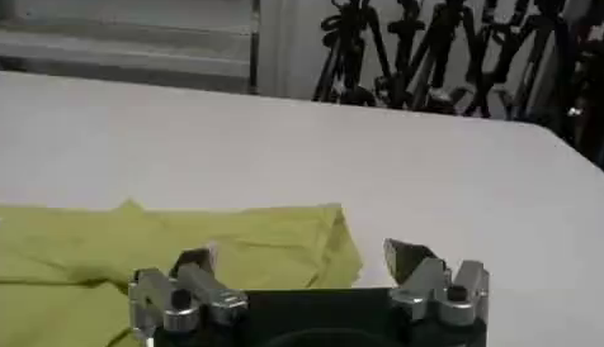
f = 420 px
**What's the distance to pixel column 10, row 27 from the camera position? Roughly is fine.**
126 centimeters

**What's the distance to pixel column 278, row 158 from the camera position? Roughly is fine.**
46 centimeters

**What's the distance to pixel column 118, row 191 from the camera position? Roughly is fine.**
37 centimeters

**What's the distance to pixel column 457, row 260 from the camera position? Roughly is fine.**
33 centimeters

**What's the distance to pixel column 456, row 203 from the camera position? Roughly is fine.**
41 centimeters

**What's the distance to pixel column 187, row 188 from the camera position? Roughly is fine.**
39 centimeters

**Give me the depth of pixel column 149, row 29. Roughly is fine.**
133 centimeters

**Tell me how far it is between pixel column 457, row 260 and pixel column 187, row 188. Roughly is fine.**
24 centimeters

